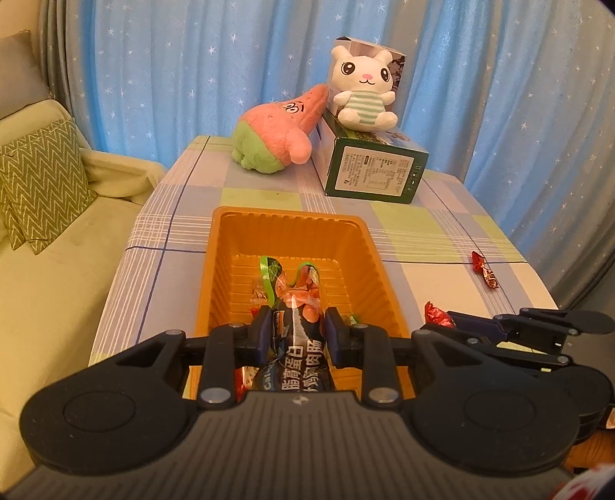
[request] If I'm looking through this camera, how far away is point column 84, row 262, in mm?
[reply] 720
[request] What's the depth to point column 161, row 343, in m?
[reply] 0.084
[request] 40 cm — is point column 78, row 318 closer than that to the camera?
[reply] No.
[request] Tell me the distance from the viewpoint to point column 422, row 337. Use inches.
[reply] 3.6
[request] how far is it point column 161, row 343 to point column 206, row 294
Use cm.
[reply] 19.4
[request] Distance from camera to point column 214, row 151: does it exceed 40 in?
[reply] No.
